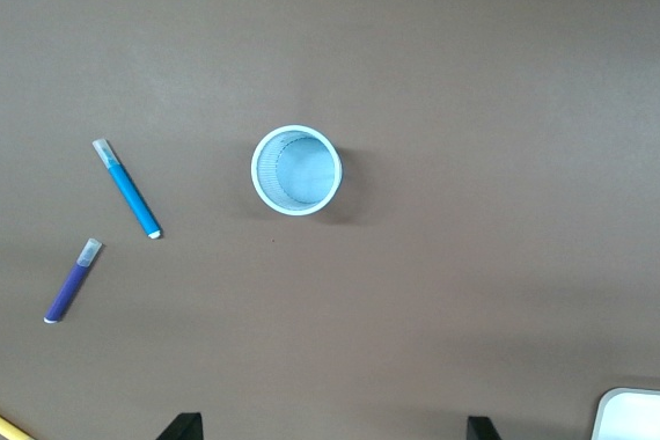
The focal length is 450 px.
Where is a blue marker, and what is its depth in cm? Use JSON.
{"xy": [101, 145], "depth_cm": 54.4}
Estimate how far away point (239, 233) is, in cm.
56.7
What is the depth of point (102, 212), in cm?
56.6
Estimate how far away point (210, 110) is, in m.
0.537
